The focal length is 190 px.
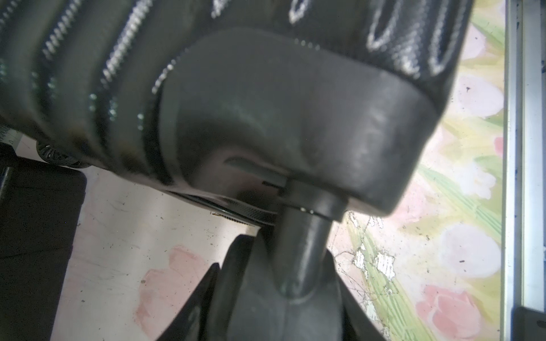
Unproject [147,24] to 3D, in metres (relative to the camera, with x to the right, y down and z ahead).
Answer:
(-0.031, -0.033, 0.048)

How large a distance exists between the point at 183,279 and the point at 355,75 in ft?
0.958

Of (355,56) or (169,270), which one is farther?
(169,270)

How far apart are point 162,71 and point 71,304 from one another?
14.84 inches

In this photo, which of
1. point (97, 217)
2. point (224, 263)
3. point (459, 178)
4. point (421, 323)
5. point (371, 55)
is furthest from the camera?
point (97, 217)

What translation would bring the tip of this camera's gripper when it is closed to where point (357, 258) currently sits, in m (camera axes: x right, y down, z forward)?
(0.108, 0.056, 0.142)

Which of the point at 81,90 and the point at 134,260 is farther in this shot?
the point at 134,260

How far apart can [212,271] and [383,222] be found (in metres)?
0.231

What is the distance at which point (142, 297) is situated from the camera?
0.252 m

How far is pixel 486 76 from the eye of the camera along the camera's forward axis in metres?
0.263

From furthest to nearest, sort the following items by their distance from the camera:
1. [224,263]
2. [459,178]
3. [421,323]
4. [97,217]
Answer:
[97,217] → [459,178] → [421,323] → [224,263]

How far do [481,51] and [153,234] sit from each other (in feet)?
1.709

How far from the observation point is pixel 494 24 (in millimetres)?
274

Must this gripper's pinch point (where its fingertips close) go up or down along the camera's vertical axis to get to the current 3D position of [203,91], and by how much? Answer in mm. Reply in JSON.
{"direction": "up", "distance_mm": 68}

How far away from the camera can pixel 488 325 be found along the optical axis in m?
0.214

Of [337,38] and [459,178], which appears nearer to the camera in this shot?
[337,38]

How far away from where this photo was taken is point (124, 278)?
25.9cm

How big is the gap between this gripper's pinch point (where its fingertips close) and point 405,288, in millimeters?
225

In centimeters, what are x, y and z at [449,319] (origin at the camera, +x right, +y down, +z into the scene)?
(20.5, 16.4, 21.8)

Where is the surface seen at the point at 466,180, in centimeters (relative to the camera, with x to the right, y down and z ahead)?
(25.0, 1.6, 24.2)

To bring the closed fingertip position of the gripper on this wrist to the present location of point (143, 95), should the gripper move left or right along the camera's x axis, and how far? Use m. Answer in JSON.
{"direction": "left", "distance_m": 0.034}

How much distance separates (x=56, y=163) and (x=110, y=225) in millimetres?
98

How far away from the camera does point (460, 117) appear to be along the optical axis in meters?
0.257

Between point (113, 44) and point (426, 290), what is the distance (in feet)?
1.083

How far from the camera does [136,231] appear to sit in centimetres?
26.8

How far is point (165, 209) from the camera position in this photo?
0.270 m

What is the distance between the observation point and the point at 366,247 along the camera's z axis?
0.782 feet
